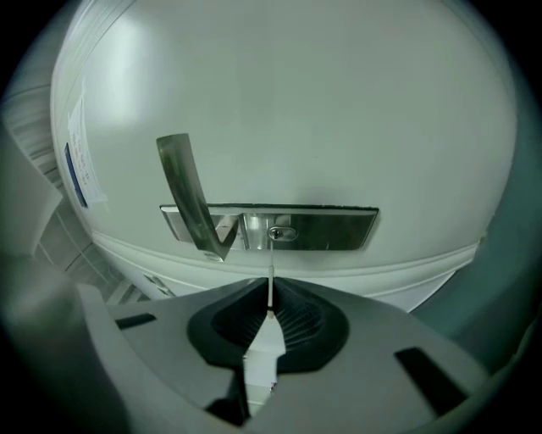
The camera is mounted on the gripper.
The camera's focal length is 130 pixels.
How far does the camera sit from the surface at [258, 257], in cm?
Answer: 19
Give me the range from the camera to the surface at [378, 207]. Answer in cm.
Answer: 13
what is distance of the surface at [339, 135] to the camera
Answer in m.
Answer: 0.10
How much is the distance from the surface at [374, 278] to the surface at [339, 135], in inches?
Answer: 11
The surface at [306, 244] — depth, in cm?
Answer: 16
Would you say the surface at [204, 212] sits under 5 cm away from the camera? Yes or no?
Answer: No
